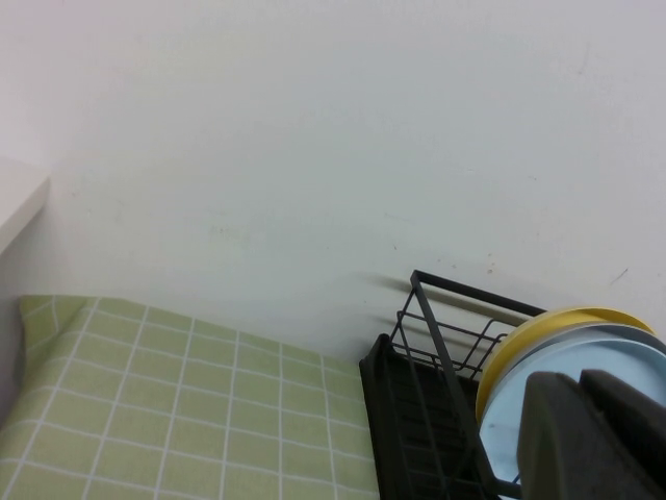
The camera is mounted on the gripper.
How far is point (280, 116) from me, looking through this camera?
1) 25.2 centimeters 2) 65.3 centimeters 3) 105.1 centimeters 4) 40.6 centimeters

2)

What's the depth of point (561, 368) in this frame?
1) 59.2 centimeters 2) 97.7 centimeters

1)

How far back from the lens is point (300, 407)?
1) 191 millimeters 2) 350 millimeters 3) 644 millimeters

3)

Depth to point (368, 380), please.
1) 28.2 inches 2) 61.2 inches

1)

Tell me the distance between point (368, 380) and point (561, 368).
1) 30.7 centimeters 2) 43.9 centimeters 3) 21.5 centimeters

3)

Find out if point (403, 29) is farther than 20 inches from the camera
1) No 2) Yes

2)

